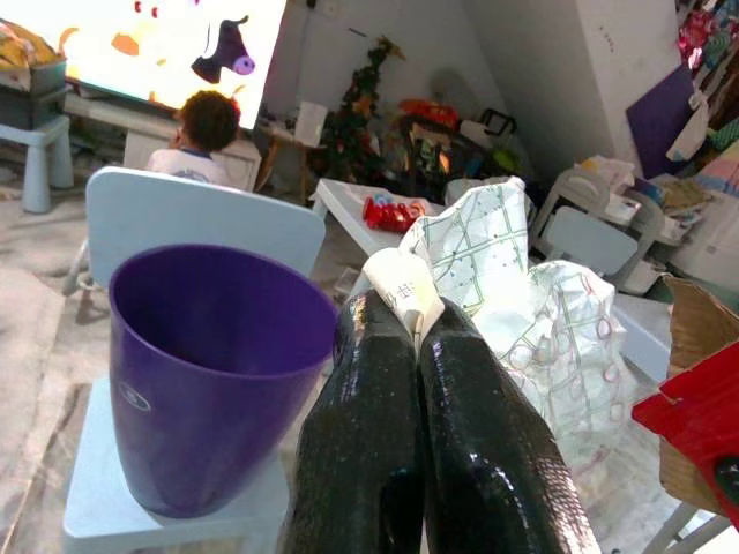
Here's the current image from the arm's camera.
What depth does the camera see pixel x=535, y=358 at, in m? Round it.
~0.13 metres
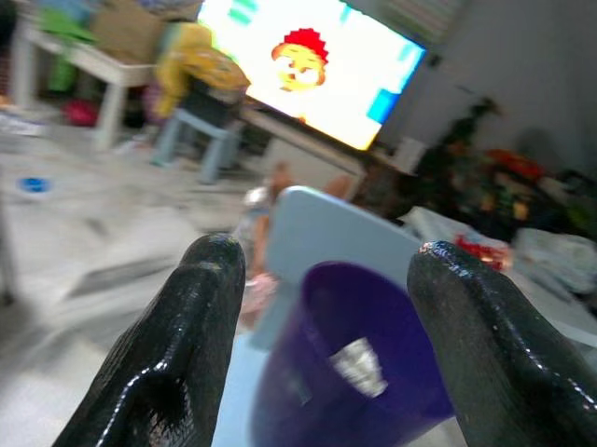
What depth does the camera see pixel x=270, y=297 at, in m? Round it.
~0.77 metres
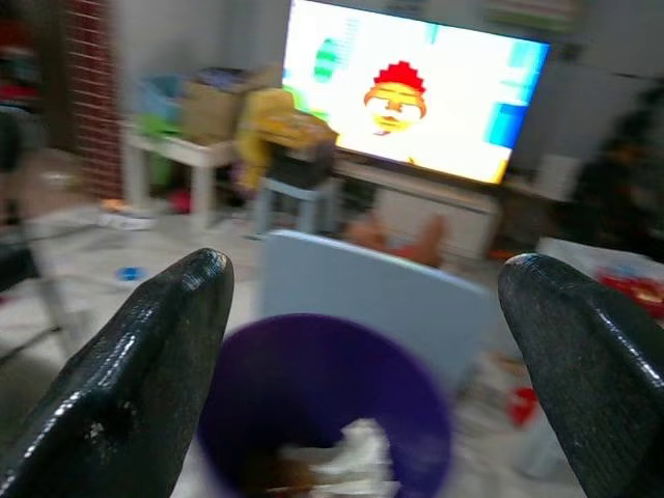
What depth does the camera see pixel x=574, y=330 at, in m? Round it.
~0.07 metres
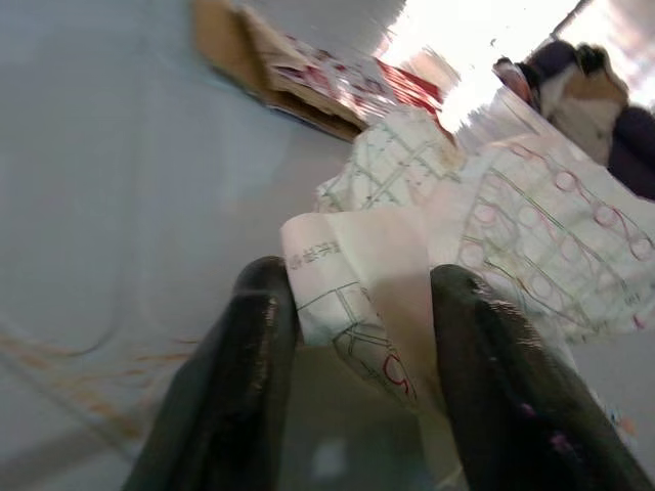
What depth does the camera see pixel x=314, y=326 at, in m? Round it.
~0.08 metres
